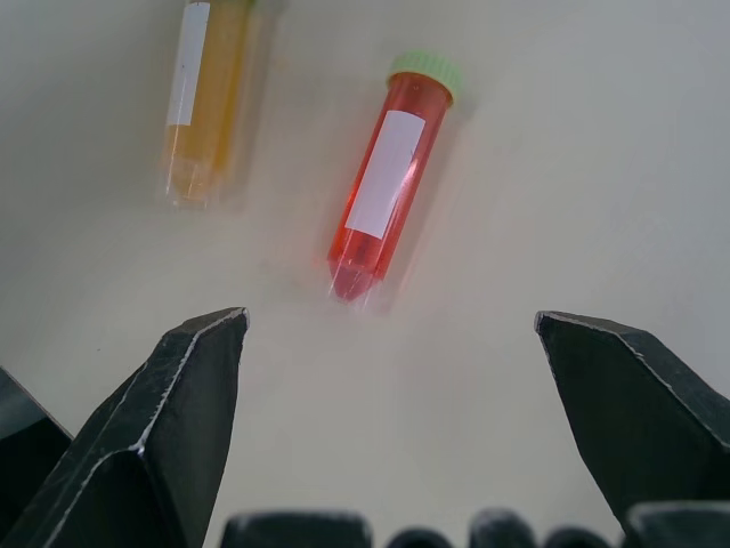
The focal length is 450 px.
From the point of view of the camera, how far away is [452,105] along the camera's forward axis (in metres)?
0.22

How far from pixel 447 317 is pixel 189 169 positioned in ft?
0.45

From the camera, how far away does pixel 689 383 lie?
65 mm

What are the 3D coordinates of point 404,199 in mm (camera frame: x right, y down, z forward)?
(20, -33, 197)

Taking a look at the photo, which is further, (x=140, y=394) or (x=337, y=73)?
(x=337, y=73)

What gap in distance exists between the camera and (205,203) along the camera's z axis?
0.22 metres

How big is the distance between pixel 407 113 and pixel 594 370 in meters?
0.14

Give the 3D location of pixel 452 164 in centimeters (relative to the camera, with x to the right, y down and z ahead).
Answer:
(4.5, -5.3, 22.1)

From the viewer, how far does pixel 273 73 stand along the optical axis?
0.23 m

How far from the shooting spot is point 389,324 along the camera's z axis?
212 millimetres

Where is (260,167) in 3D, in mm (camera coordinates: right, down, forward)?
(-49, -52, 221)

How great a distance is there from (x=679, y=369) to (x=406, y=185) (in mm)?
142

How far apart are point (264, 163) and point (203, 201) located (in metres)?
0.04

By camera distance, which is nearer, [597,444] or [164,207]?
[597,444]

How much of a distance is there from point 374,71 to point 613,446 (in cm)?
20.1

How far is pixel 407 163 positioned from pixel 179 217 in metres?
0.11

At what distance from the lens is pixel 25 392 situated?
208mm

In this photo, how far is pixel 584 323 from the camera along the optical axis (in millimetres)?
85

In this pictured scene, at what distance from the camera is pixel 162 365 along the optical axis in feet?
0.22

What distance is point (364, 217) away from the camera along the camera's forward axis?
0.19 m

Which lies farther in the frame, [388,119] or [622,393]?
[388,119]
